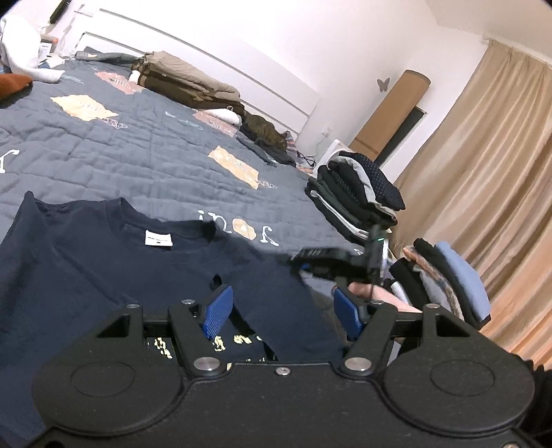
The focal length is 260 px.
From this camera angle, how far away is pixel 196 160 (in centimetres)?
67.6

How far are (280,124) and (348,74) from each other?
0.74m

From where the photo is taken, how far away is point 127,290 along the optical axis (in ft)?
0.78

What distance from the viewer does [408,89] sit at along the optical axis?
1786 millimetres

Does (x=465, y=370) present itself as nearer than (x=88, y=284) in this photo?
Yes

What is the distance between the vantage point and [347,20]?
146.3cm

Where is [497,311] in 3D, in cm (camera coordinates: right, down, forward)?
(121.3, 47.6, 102.5)

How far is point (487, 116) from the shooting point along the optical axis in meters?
1.29

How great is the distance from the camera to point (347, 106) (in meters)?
1.98

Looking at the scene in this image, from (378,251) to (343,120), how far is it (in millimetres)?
1978

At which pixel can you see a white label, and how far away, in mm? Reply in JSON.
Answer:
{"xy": [158, 238], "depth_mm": 331}

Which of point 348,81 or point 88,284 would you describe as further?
point 348,81

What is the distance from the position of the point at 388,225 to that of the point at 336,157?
0.36 meters

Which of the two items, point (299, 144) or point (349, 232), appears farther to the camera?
point (299, 144)

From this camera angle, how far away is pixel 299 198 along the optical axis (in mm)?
977

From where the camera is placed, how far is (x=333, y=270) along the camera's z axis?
0.40 metres

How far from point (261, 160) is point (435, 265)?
2.697 ft

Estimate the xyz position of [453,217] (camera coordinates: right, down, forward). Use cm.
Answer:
(108.8, -6.2, 139.2)
